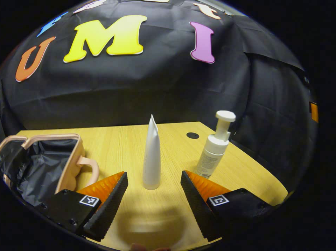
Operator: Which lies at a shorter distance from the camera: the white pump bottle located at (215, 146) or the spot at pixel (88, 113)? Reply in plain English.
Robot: That's the white pump bottle located at (215, 146).
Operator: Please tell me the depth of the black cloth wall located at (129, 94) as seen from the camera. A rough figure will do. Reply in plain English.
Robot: Maybe 16 in.
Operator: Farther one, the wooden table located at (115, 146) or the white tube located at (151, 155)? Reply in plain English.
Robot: I think the wooden table.
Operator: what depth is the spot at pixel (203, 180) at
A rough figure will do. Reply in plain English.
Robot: Depth: 4 in.
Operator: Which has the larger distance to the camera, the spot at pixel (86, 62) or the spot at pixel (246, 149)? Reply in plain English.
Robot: The spot at pixel (246, 149).
